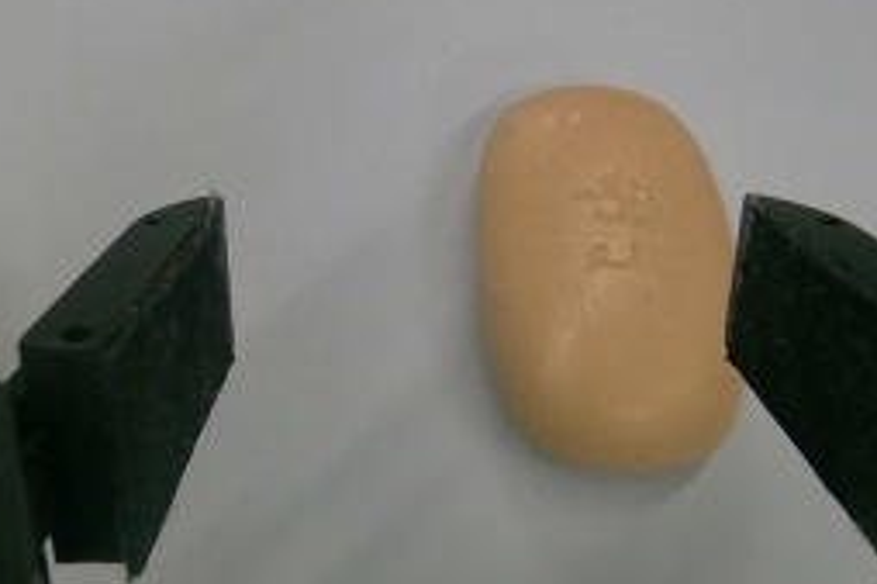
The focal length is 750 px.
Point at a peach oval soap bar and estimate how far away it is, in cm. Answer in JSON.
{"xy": [605, 233], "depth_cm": 16.2}
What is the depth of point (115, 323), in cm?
7.0
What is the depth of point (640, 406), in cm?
15.0
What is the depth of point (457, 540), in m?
0.156
